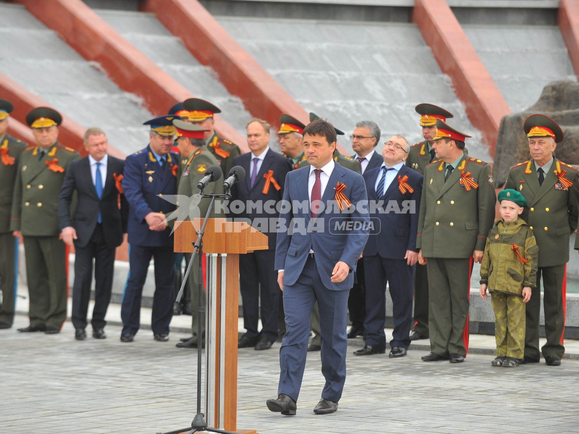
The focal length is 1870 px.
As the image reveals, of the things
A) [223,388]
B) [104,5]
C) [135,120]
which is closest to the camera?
[223,388]

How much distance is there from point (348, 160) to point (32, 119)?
14.7 ft

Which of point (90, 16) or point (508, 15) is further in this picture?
point (508, 15)

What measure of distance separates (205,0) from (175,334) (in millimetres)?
26744

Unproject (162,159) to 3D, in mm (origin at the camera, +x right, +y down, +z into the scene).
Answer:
(-1385, -622, 20372)

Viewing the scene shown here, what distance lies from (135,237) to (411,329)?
310cm

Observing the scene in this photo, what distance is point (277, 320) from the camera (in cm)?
1947

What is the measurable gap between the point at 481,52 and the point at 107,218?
1120 inches

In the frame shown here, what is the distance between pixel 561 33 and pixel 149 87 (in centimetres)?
1517

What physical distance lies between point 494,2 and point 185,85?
1237 cm

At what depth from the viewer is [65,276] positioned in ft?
70.6

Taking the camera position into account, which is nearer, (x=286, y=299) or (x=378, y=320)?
(x=286, y=299)

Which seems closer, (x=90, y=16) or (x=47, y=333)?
(x=47, y=333)

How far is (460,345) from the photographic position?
17.2m

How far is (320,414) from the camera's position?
12704 millimetres

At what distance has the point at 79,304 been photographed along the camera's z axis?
2059 centimetres

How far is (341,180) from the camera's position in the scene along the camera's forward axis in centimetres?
1324

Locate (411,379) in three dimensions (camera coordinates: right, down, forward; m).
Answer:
(1.01, 1.34, 15.40)

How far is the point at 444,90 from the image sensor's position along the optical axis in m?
44.3

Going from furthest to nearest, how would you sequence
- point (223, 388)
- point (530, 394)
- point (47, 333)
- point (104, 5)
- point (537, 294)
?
point (104, 5) > point (47, 333) > point (537, 294) > point (530, 394) > point (223, 388)

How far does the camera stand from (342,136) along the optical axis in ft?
138

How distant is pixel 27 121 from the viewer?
2145cm

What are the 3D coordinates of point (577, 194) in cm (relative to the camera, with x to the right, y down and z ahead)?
(262, -21, 1704)
